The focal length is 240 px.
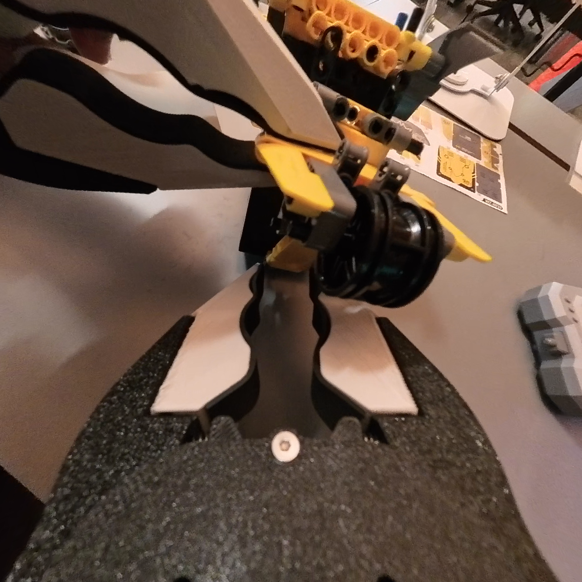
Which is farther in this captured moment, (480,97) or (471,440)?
(480,97)

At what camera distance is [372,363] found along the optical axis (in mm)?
76

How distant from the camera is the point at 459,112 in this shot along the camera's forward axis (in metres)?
0.328

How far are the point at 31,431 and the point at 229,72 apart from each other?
6.89 inches

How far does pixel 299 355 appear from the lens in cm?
16.3

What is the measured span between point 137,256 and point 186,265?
0.101 ft

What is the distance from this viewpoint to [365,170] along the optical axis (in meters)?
0.090

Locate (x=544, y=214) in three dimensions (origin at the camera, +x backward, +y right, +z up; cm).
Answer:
(-29.4, 30.5, 9.3)

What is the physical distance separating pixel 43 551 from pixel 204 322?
0.060 metres

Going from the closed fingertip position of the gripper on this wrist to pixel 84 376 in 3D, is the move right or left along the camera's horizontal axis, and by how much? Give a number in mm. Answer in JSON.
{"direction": "left", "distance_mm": 111}

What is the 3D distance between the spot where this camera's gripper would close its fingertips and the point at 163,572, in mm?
130

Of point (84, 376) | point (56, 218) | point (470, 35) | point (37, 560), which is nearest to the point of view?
point (37, 560)

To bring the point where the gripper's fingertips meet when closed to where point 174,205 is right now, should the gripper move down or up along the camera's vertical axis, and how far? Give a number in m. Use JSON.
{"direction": "up", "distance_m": 0.048}

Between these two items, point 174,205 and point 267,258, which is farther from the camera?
point 174,205

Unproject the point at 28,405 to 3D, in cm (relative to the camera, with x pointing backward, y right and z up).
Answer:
(-12.1, -13.0, -5.7)

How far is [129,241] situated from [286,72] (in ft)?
0.475

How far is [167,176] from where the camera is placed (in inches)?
3.49

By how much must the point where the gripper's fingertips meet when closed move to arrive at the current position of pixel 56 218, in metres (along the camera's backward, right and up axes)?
(-0.004, -0.150, 0.032)

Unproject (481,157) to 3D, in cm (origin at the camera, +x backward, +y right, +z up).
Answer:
(-30.7, 23.9, 16.8)

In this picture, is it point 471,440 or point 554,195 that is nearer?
point 471,440

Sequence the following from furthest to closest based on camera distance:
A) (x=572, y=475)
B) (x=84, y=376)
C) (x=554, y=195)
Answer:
1. (x=554, y=195)
2. (x=572, y=475)
3. (x=84, y=376)

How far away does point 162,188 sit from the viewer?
3.65 inches

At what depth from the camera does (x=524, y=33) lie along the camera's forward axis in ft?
8.987

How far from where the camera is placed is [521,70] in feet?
8.169

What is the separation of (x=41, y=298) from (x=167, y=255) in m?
0.070

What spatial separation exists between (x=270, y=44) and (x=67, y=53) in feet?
0.204

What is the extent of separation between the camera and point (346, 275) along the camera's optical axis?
0.065 m
